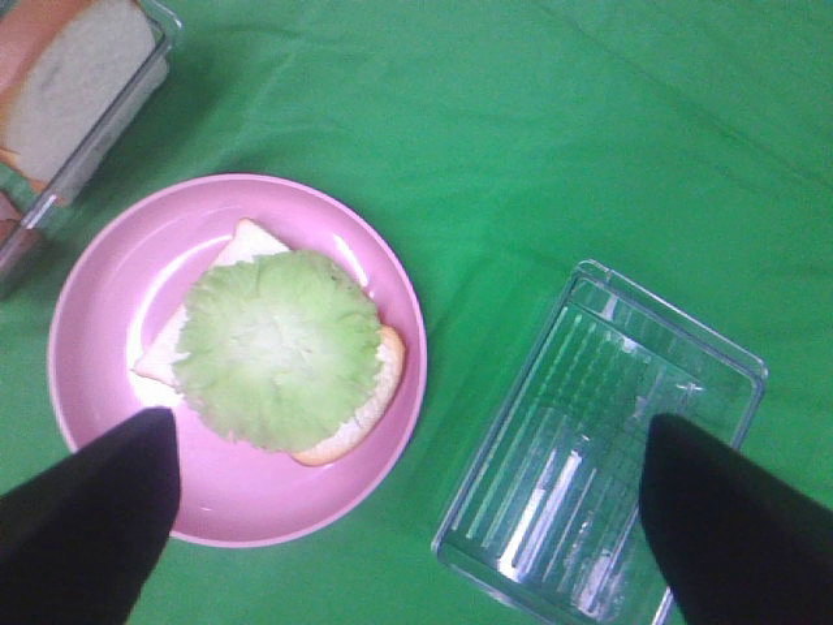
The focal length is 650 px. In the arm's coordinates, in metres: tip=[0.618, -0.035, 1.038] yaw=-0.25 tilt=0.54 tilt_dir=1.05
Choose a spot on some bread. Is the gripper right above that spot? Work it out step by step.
Bread: at (250, 241)
Going straight down, the gripper lands at: (333, 411)
Gap right in the picture ≈ -0.049 m
Gap up in the picture ≈ 0.095 m
Picture right, in the arm's axes = (cos(yaw), sin(yaw)) = (cos(-0.25), sin(-0.25)) = (0.969, -0.247)
Picture up, in the arm's axes = (-sin(yaw), cos(yaw)) = (0.247, 0.969)
Move = gap right × picture right + gap up × picture up = -0.049 × (0.969, -0.247) + 0.095 × (0.247, 0.969) = (-0.024, 0.104) m
Goal = tip + move = (0.618, -0.035) + (-0.024, 0.104) = (0.594, 0.069) m
Length of the move = √((-0.024)² + 0.104²) = 0.107 m
Lined up (within 0.02 m)? 0.107 ≥ 0.02, so no
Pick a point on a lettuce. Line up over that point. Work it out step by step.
Lettuce: at (279, 337)
Going straight down, the gripper lands at: (333, 411)
Gap right in the picture ≈ -0.032 m
Gap up in the picture ≈ 0.040 m
Picture right, in the arm's axes = (cos(yaw), sin(yaw)) = (cos(-0.25), sin(-0.25)) = (0.969, -0.247)
Picture up, in the arm's axes = (-sin(yaw), cos(yaw)) = (0.247, 0.969)
Move = gap right × picture right + gap up × picture up = -0.032 × (0.969, -0.247) + 0.040 × (0.247, 0.969) = (-0.021, 0.047) m
Goal = tip + move = (0.618, -0.035) + (-0.021, 0.047) = (0.597, 0.012) m
Length of the move = √((-0.021)² + 0.047²) = 0.051 m
Already lined up (within 0.02 m)? 0.051 ≥ 0.02, so no
